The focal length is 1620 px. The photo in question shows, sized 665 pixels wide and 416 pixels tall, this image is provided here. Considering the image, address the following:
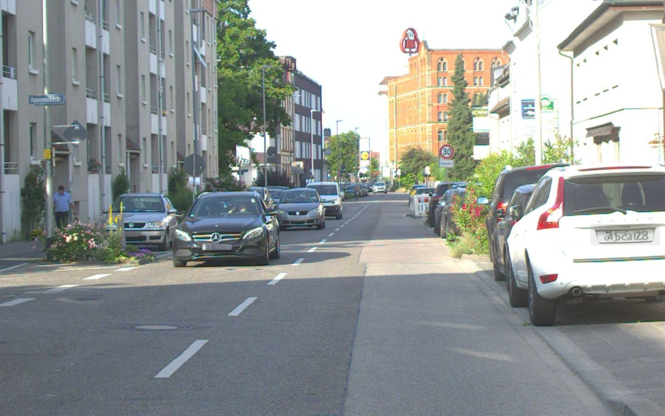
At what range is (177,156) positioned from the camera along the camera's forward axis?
259ft

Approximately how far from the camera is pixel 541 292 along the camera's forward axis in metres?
19.6

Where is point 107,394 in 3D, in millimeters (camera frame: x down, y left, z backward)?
(1328, 1622, -11623)

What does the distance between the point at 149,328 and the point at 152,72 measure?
54.2m

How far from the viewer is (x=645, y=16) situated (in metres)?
50.2

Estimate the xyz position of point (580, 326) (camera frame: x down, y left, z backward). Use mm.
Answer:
(1249, -2642, -17271)

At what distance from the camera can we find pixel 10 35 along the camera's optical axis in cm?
4470

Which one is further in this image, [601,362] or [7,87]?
[7,87]

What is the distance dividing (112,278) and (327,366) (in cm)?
1345

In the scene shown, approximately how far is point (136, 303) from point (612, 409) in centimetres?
1042

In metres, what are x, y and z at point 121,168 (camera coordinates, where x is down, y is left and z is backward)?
(-1.53, 8.21, -62.92)

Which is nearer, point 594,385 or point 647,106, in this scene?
point 594,385

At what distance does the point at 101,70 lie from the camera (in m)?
60.1

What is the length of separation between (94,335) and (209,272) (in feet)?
37.8

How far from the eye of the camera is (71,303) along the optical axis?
2065 centimetres

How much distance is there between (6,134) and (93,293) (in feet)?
75.0

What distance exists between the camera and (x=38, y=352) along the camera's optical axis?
14.6 m

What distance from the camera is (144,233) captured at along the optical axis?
38.3 metres

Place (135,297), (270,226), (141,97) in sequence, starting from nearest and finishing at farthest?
(135,297) → (270,226) → (141,97)

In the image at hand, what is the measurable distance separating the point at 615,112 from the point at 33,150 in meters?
20.6

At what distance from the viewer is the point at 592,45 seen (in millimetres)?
63682

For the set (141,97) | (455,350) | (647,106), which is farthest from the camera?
(141,97)

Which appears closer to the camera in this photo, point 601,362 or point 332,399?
point 332,399
